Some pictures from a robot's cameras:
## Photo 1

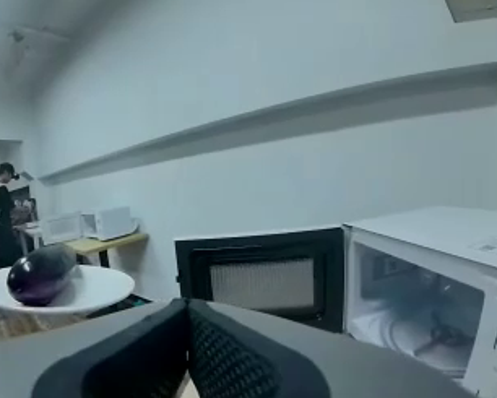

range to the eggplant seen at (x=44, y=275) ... 15 centimetres
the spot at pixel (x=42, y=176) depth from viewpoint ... 283 centimetres
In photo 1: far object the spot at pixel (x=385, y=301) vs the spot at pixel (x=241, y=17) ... the spot at pixel (x=241, y=17)
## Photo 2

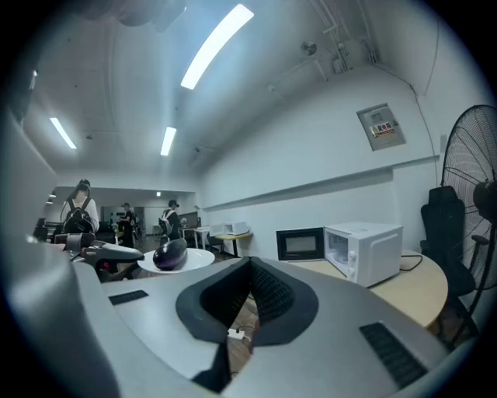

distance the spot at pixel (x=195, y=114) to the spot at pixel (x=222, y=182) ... 180 centimetres
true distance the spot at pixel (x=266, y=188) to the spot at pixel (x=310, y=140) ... 107 centimetres
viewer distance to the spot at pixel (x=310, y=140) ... 146 centimetres
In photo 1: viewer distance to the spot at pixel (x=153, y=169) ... 188 centimetres
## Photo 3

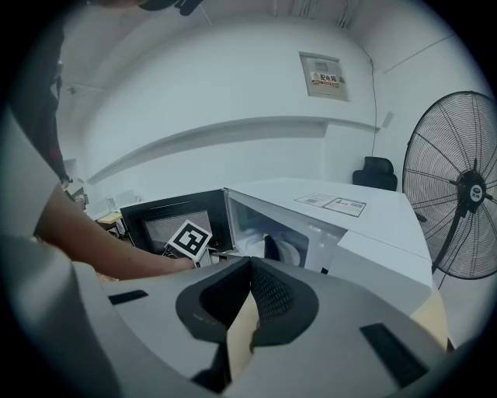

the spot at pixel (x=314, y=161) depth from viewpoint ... 109 centimetres
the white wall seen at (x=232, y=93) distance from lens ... 84 centimetres
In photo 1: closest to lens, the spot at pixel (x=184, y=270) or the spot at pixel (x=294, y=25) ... the spot at pixel (x=184, y=270)
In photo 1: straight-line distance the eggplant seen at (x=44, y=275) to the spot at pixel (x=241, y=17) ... 159 centimetres
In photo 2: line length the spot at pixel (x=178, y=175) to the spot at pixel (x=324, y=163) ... 453 centimetres
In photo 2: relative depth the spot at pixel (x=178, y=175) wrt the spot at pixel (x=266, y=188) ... 188 centimetres
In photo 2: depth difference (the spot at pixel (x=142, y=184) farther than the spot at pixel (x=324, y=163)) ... 179 centimetres
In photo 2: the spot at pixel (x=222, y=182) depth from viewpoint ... 317 centimetres
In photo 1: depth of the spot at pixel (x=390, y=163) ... 119 centimetres
